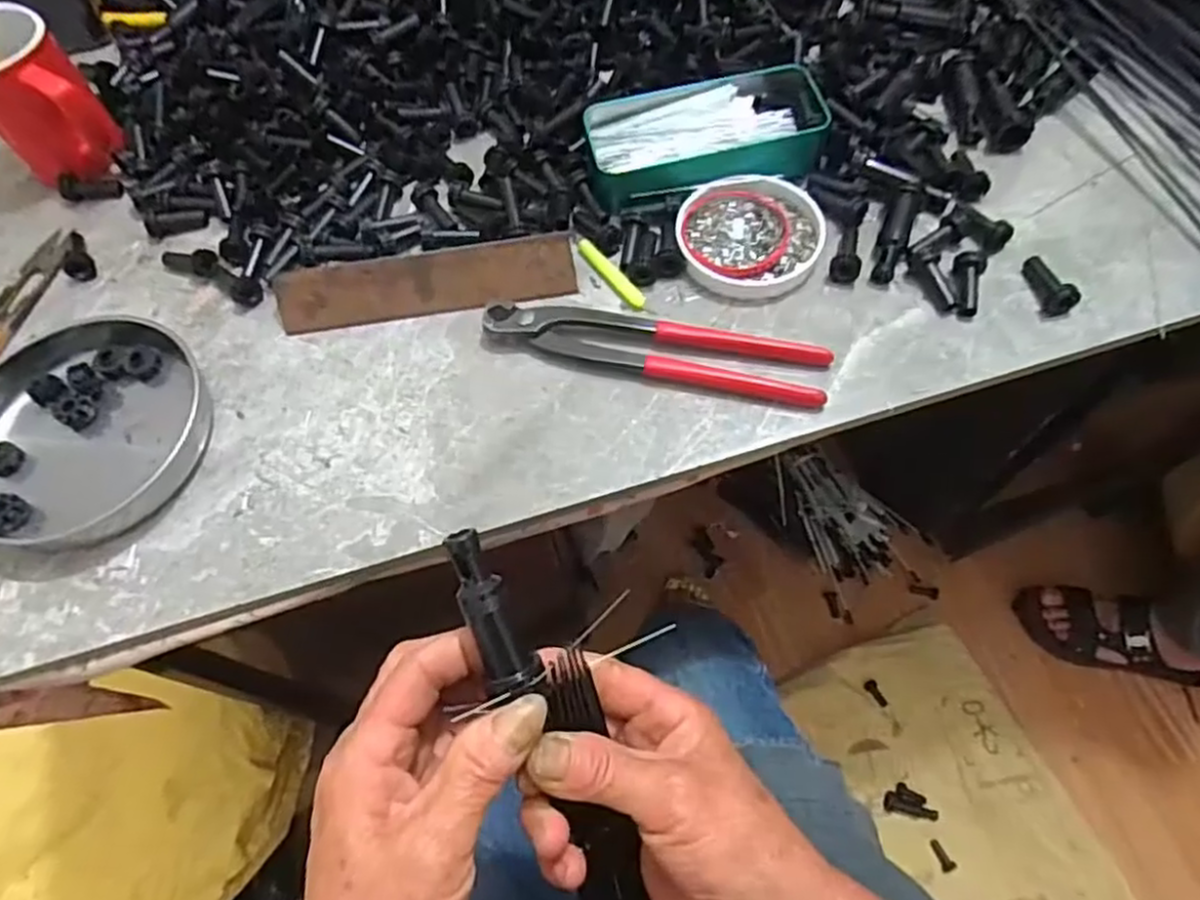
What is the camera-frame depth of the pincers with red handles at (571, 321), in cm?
40.9
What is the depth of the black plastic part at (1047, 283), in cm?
41.4
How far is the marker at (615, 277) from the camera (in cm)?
44.1
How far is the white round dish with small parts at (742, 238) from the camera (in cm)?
44.2
